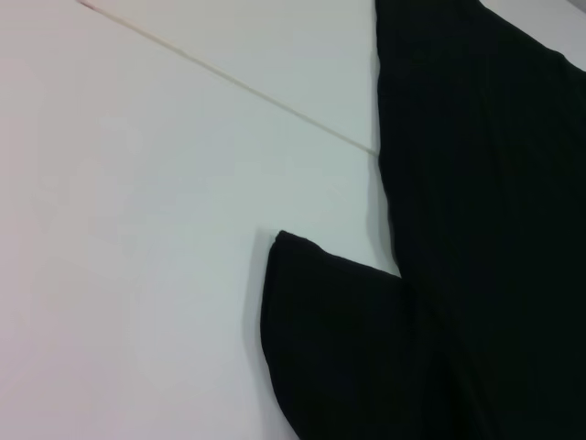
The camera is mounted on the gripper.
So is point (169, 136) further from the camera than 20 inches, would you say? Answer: Nope
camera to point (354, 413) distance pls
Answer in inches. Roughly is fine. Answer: It's 9 inches away.
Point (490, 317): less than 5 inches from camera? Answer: Nope
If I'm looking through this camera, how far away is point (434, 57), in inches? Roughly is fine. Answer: The camera is 17 inches from point (434, 57).
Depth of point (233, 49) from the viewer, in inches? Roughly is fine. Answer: 13 inches.
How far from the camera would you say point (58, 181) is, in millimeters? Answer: Roughly 215 millimeters.
